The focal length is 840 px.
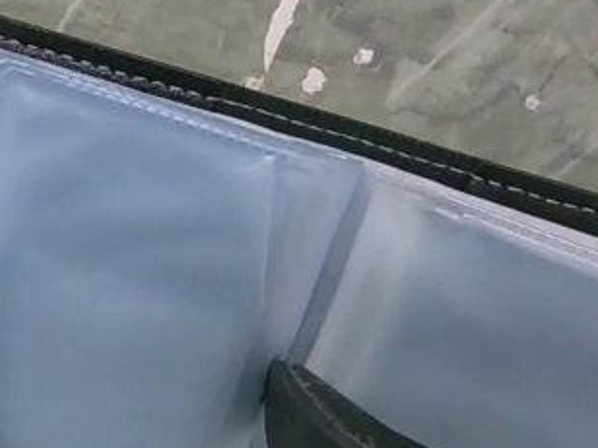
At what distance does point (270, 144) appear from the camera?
14.0 cm

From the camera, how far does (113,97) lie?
136 millimetres

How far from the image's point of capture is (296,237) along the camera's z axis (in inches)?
5.66

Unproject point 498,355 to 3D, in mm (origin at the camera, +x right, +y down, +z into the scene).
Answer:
(33, 23, 153)

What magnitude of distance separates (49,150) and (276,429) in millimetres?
59

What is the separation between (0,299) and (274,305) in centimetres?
4.8

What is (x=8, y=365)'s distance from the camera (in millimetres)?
146

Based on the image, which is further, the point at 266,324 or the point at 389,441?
the point at 266,324

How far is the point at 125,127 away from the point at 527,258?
0.07 m

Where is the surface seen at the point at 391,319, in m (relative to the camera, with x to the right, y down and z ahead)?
(0.015, 0.016, 0.150)

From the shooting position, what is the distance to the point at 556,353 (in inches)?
6.06

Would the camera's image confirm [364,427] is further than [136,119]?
No

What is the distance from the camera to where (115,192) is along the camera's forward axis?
139mm

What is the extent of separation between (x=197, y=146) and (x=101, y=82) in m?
0.02

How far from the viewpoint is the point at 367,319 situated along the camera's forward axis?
15.0 cm

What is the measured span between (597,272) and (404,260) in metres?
0.03

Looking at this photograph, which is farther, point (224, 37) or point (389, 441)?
point (224, 37)

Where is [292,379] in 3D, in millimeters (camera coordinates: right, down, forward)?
(-1, 25, 137)

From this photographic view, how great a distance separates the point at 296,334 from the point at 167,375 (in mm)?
24

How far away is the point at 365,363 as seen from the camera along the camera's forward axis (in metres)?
0.15

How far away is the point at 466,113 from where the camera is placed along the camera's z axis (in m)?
0.15
